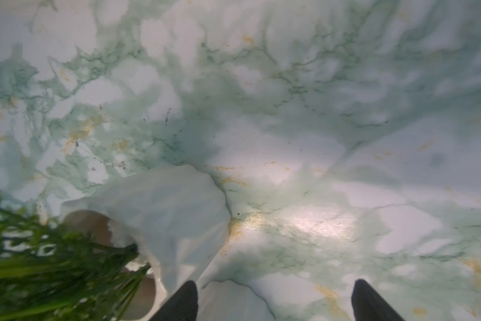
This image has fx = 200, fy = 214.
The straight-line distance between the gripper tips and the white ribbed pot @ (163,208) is 8.1 cm.
